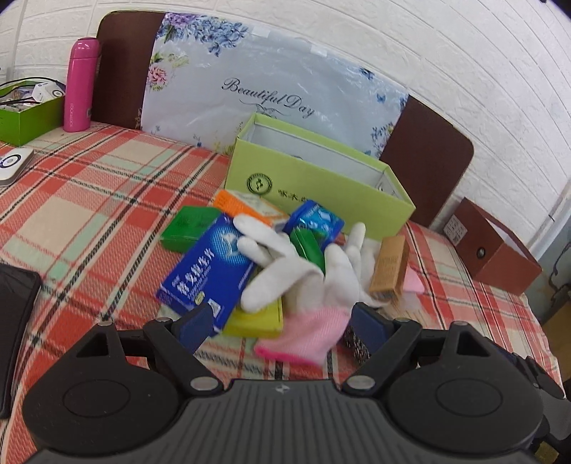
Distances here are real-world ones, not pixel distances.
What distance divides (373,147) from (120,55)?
0.55 meters

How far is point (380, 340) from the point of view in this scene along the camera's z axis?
0.343 feet

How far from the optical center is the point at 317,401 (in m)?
0.05

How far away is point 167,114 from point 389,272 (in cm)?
47.4

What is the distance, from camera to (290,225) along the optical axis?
304 millimetres

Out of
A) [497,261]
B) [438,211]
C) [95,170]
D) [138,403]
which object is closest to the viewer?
[138,403]

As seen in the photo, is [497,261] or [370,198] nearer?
[370,198]

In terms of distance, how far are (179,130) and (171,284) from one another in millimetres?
402

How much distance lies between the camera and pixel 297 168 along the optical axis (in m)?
0.34

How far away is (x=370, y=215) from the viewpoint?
37.6 centimetres

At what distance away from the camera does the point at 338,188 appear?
0.35 meters

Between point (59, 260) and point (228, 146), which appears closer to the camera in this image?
point (59, 260)

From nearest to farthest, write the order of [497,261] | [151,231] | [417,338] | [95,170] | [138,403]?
[138,403] < [417,338] < [151,231] < [95,170] < [497,261]

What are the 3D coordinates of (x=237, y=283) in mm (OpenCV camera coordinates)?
(-35, 34, 213)

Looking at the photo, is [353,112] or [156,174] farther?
[353,112]

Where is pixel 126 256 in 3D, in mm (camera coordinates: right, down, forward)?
(-157, 15, 237)

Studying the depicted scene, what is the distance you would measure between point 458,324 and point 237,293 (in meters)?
0.16

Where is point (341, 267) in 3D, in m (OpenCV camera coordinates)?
(0.050, 0.022, 0.218)

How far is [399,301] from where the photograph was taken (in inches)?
10.99

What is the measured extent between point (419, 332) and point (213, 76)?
487mm

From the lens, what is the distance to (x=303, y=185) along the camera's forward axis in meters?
0.35

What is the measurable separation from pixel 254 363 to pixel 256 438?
0.18 meters

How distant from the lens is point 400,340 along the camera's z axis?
0.08 meters
